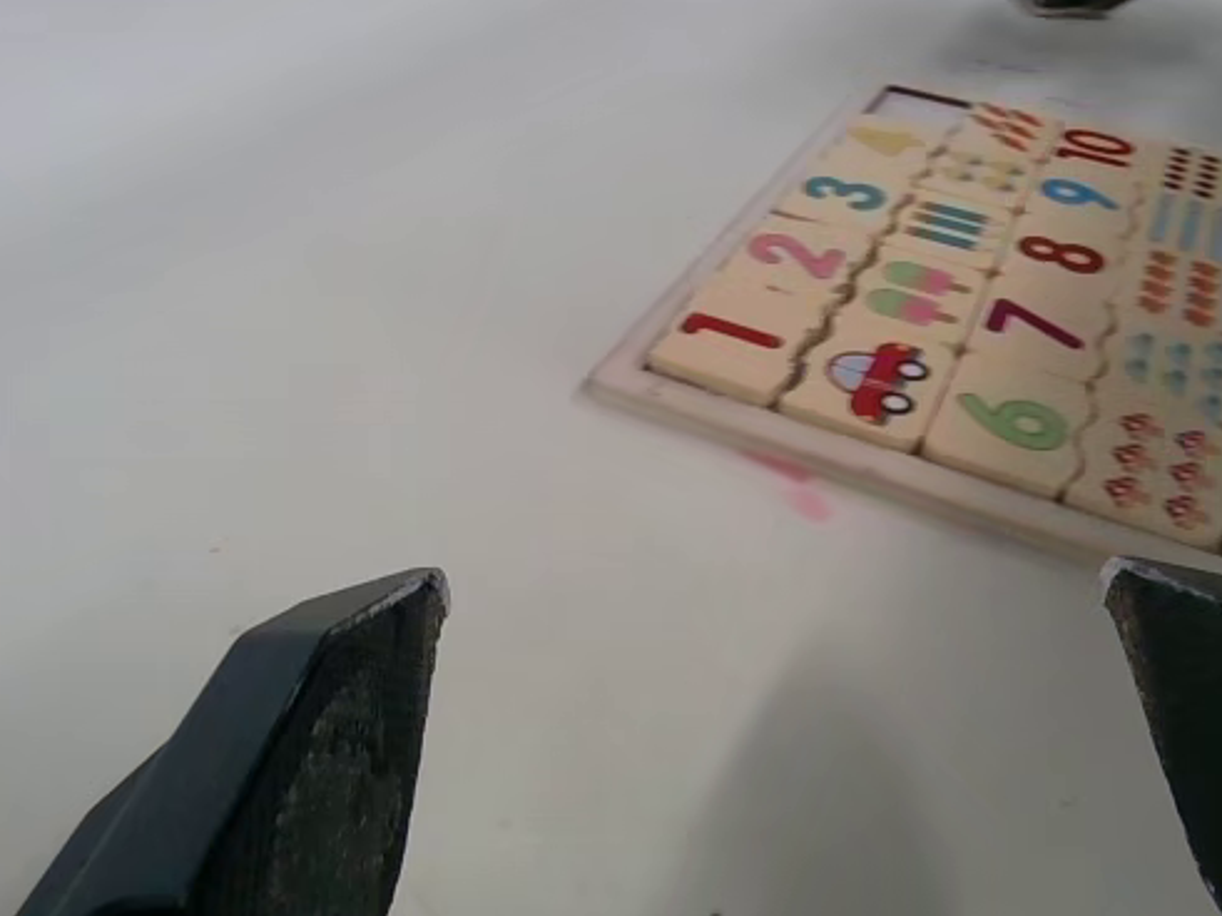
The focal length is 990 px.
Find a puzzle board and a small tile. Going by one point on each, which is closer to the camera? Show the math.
Puzzle board: at (994, 314), depth ≈ 22.2 cm
Small tile: at (1011, 421), depth ≈ 19.3 cm
Comparison: 19.3 < 22.2
Closer to the camera: small tile
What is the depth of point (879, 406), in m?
0.194
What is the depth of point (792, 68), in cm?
33.8
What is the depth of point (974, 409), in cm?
19.5
